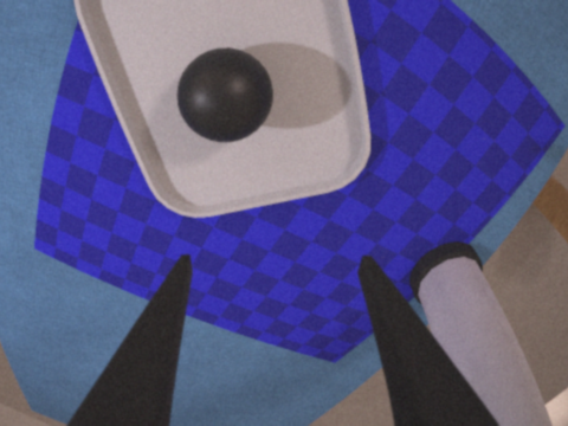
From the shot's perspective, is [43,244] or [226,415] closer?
[43,244]

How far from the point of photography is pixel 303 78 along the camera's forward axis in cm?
25.8

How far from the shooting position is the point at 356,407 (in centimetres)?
235.9

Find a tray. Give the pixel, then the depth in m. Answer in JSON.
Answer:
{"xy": [297, 128], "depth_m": 0.281}

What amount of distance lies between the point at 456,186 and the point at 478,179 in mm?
27

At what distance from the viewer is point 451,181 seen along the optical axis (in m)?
0.318

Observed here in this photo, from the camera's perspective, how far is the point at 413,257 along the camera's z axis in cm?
37.2

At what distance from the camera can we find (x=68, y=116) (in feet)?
0.866

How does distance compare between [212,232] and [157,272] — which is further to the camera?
[157,272]

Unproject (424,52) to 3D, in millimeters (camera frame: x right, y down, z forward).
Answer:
(116, -128, 249)

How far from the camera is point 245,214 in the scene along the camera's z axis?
0.332 m

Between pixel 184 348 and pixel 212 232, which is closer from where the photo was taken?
pixel 212 232

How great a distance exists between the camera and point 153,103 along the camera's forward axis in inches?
10.32

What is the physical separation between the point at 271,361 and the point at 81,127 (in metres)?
0.400

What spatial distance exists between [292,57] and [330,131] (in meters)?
0.069

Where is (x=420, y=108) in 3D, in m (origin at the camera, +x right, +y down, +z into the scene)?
(0.118, -0.088, 0.276)

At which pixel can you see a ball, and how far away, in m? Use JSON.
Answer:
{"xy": [225, 95], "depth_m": 0.199}

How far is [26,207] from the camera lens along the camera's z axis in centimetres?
31.9

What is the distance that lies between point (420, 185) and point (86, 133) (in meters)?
0.314
